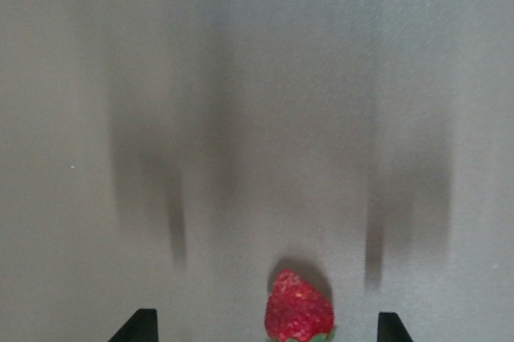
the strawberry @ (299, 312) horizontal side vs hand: right
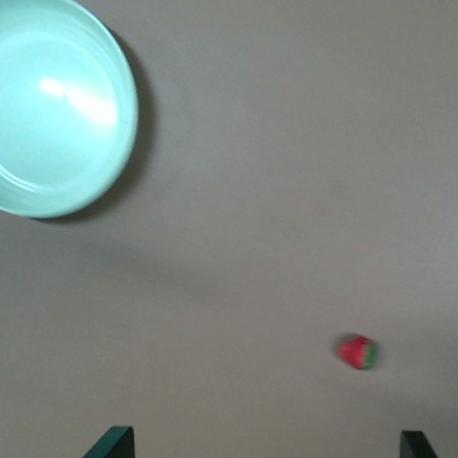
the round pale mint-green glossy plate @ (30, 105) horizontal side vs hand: left
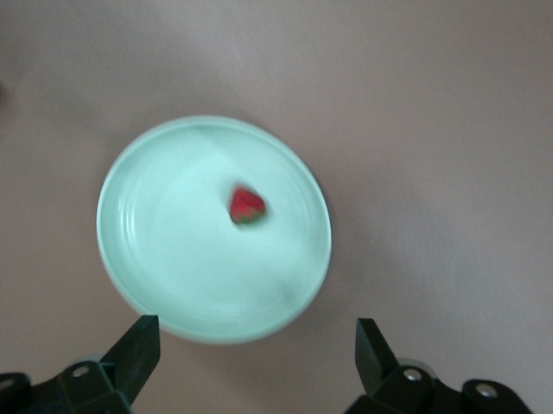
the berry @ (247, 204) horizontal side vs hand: left
